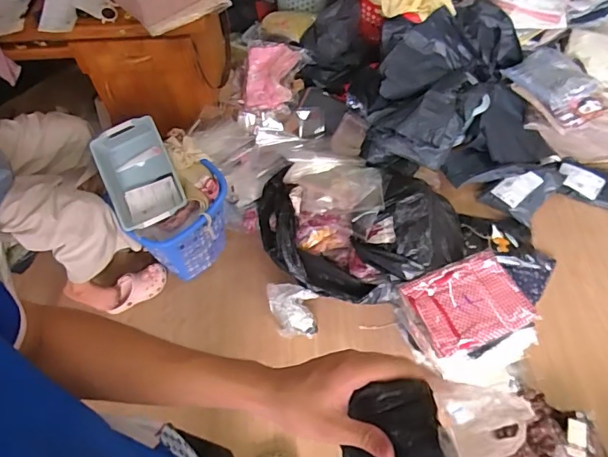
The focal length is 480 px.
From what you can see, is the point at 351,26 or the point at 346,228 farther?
the point at 351,26

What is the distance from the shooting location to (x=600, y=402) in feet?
4.727

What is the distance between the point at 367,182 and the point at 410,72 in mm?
502

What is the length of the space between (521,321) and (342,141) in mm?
850

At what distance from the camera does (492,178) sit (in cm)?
177.0

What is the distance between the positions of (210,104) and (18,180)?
718 mm

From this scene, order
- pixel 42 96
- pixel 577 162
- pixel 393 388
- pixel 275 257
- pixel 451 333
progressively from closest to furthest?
pixel 393 388 < pixel 451 333 < pixel 275 257 < pixel 42 96 < pixel 577 162

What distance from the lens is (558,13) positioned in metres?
1.903

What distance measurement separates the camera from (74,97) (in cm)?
171.5

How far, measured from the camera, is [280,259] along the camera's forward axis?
1452mm

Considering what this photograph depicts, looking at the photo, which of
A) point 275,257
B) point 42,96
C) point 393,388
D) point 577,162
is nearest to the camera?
point 393,388

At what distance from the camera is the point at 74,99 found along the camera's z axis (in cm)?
171.7

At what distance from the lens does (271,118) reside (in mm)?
1814

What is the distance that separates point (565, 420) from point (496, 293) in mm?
371

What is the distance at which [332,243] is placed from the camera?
156.9cm

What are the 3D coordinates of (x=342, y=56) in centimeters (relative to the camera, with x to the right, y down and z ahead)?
(15.5, -70.3, 191.3)

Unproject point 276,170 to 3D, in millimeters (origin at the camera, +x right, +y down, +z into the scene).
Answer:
(-101, -208, 1677)

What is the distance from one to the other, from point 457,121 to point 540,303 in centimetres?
63.8

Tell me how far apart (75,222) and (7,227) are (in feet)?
0.528

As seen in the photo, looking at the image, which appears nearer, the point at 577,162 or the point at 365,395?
the point at 365,395

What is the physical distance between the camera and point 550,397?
1404mm

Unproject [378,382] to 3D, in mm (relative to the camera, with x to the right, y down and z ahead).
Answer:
(62, 129, 418)
